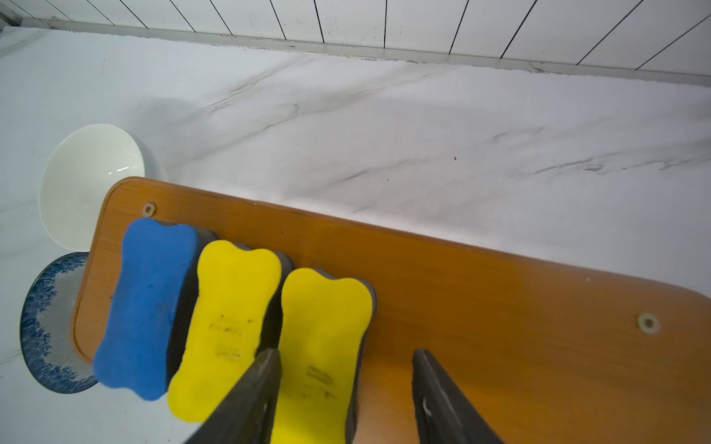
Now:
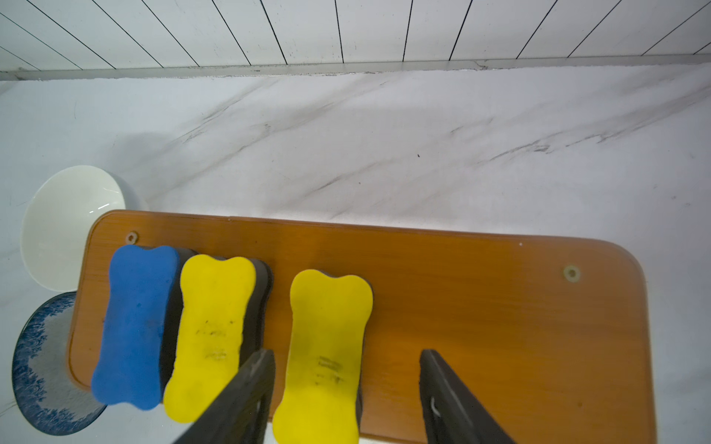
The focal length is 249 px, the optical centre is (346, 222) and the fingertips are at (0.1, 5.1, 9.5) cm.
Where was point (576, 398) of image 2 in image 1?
out of view
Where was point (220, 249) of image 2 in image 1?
[242, 236]
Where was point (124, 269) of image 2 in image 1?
[138, 243]
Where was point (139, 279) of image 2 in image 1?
[153, 257]
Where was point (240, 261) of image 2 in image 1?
[266, 254]
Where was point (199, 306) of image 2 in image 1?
[216, 298]
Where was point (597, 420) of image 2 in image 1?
out of view
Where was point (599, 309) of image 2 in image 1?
[677, 372]
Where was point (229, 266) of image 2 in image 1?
[253, 259]
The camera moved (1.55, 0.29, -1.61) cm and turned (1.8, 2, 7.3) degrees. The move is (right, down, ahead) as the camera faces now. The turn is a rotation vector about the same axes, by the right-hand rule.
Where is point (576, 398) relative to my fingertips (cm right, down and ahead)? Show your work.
Match in image 1: out of view, so can't triangulate
Estimated depth: about 11.5 cm
Right of the camera: about 10.7 cm
Down from the camera: about 7.6 cm
From the fingertips = (right, down, depth) - fingertips = (10.7, 7.6, 11.5) - (0.1, 5.1, 9.5) = (10.6, 2.5, 2.0) cm
Between the fingers? no
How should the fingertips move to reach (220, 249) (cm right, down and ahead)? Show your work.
Match in image 1: (242, 236)
Lens distortion: small
Corrected for the turn = (242, 236) rotated by (-1.8, -2, -7.3) degrees = (235, 258)
Parallax in x = 235 - 220 = 15 px
Pixels from centre = 235 - 346 = -111 px
Depth = (focal length * move right - pixels from centre * move ahead) / parallax = (249 * 1.55 - (-111) * (-1.61)) / 15 = (385.95 - 178.71) / 15 = 207.24 / 15 = 13.8 cm
Right of the camera = (x - centre x) * depth / focal length = (220 - 346) * 13.8 / 249 = -7.0 cm
Down from the camera = (y - centre y) * depth / focal length = (249 - 222) * 13.8 / 249 = 1.5 cm
From the fingertips = (right, down, depth) - fingertips = (-7.0, 1.5, 13.8) - (0.1, 5.1, 9.5) = (-7.1, -3.6, 4.3) cm
Between the fingers? no
